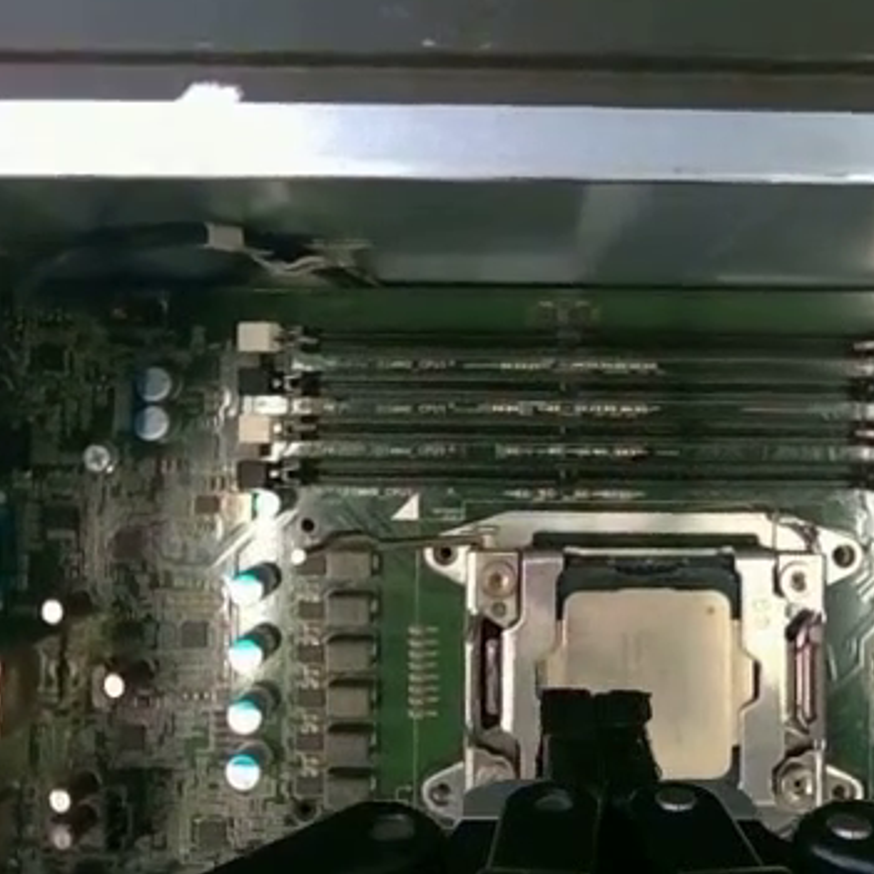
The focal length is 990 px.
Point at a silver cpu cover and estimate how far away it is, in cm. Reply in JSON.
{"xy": [695, 608], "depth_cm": 22.5}
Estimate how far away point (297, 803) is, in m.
0.229
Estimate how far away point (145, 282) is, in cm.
23.1
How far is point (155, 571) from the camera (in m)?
0.231
